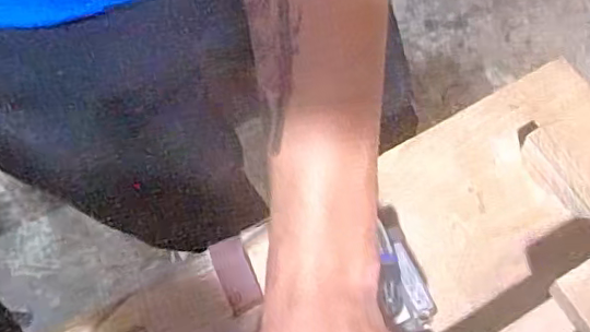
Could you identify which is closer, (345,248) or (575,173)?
(345,248)

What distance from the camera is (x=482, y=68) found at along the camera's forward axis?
4.430 feet

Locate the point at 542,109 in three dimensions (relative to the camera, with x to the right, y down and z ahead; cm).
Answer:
(18.9, -4.3, 45.9)

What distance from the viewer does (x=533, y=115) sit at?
0.458m

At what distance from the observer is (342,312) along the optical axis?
297mm

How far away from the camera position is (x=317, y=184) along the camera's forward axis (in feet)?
0.978

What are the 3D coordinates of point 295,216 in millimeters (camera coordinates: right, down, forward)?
(1, 24, 302)

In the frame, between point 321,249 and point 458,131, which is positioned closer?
point 321,249

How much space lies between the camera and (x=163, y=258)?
4.123 feet

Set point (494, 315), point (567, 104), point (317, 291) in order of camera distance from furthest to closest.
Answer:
1. point (567, 104)
2. point (494, 315)
3. point (317, 291)

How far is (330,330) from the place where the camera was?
11.57 inches

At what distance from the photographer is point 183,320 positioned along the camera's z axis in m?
0.439

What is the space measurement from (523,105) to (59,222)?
3.605 ft

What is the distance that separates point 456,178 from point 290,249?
0.642ft

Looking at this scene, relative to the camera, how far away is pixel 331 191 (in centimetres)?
29.8

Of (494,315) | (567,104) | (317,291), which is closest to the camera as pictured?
(317,291)

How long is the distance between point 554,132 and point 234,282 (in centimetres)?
25.6

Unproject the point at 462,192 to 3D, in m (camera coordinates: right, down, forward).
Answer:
(0.124, 0.020, 0.449)

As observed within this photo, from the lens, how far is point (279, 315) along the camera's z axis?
0.992 ft

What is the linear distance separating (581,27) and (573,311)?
117.9 cm

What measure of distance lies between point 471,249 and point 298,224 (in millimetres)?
184

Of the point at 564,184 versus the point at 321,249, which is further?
the point at 564,184
